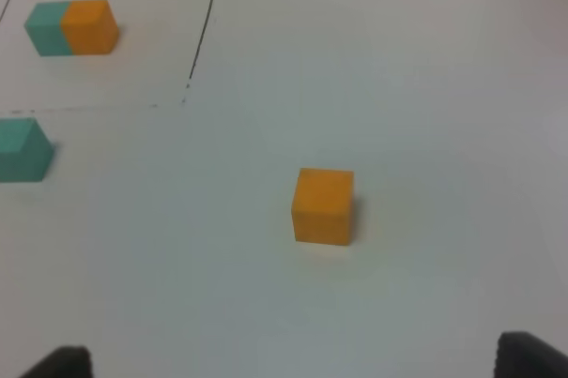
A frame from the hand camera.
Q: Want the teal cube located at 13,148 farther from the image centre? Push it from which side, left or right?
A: right
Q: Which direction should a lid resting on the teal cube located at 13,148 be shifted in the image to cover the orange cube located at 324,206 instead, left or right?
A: right
